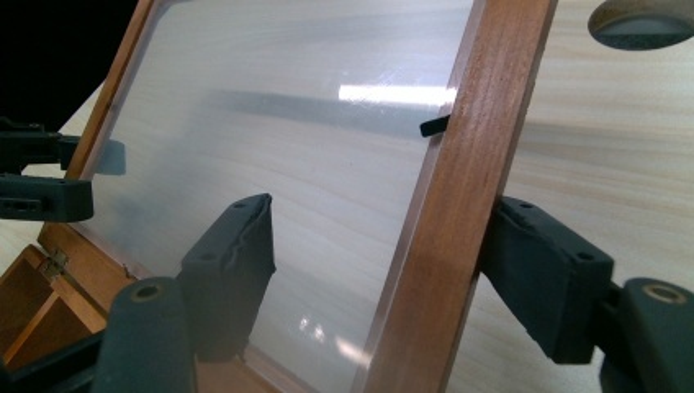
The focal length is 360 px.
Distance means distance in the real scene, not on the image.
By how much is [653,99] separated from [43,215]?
300mm

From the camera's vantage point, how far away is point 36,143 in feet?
0.757

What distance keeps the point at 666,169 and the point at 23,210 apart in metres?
0.295

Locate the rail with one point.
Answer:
(459,203)

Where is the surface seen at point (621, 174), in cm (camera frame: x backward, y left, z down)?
(-15.0, -11.7, -0.9)

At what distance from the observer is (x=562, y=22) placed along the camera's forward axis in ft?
0.668

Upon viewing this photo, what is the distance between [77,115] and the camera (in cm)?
44.1

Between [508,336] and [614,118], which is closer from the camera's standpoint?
[508,336]

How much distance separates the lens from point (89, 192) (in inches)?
7.47

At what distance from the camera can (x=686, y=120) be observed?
0.151 metres

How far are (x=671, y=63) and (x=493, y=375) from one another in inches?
6.51

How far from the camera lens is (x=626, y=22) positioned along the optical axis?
0.617 ft

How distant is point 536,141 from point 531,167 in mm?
15

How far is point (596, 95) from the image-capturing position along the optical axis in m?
0.173

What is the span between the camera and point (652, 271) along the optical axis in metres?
0.129

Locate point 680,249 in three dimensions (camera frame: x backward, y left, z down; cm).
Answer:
(-12.9, -12.2, 2.0)

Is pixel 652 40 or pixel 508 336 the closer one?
pixel 508 336

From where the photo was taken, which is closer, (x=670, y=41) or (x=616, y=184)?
(x=616, y=184)
